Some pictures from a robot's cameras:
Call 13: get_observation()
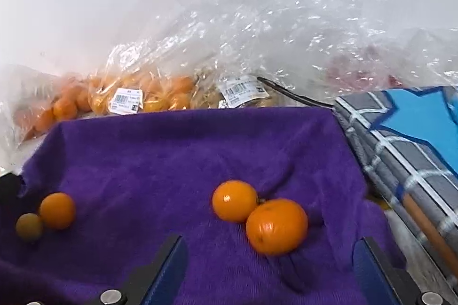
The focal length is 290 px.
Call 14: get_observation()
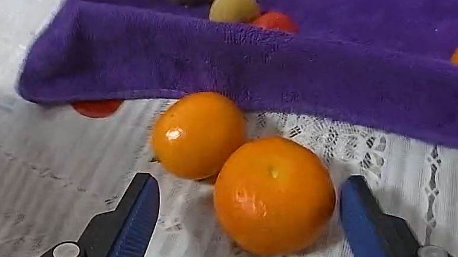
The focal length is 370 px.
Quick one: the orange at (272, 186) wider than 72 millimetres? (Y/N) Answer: N
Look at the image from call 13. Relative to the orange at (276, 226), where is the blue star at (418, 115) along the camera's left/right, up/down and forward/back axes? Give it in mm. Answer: right by 147 millimetres, up by 90 millimetres, forward by 86 millimetres
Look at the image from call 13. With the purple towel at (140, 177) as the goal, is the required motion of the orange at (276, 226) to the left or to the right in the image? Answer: left
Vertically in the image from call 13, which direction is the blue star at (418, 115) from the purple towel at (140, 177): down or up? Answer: up
